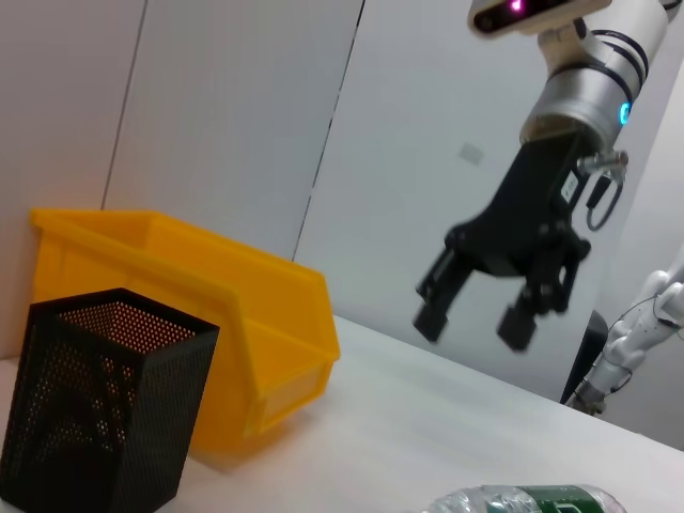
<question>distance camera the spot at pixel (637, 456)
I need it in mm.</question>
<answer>around 689 millimetres</answer>
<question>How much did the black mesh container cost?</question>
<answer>The photo can't show what the black mesh container cost, so I can't tell.</answer>
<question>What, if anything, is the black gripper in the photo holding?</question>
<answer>Nothing</answer>
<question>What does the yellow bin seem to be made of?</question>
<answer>Plastic</answer>
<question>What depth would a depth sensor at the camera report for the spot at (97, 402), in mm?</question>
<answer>around 323 millimetres</answer>
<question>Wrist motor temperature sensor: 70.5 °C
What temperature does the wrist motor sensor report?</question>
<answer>The wrist motor sensor reports 70.5 °C.</answer>
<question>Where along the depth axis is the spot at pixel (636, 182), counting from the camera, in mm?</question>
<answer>around 808 millimetres</answer>
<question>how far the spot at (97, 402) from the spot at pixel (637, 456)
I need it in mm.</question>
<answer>around 584 millimetres</answer>
